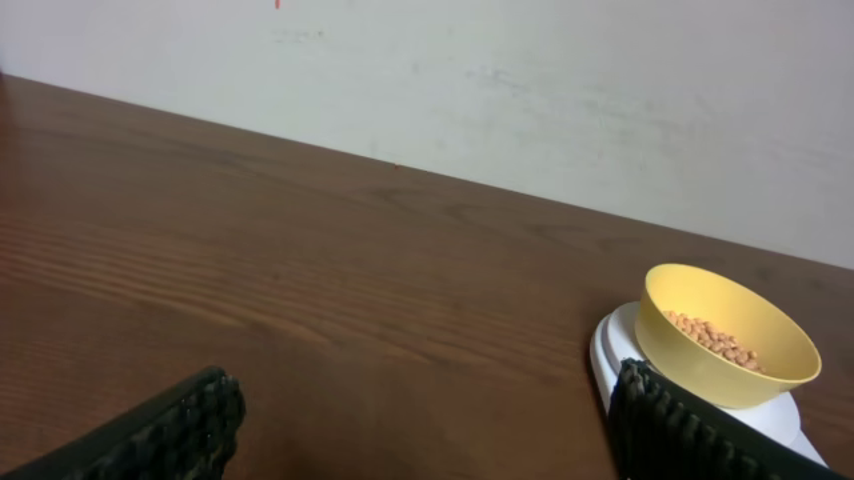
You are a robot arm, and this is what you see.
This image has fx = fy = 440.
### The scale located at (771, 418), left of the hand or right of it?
right

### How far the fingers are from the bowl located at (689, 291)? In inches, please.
13.4

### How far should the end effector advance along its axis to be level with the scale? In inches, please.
5.6

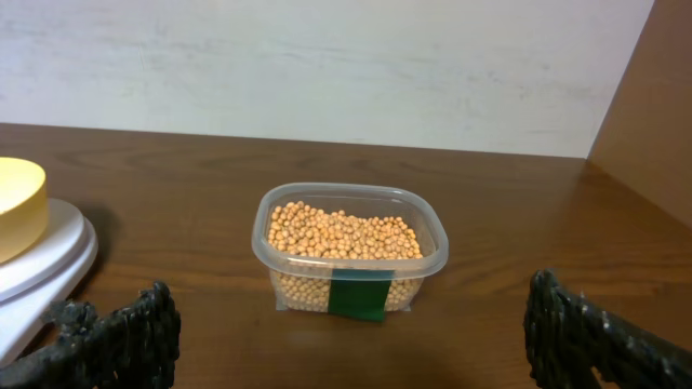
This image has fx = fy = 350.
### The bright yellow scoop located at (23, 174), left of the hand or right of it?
left

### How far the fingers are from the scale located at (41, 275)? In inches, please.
11.4

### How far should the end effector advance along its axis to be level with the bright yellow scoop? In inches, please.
7.9

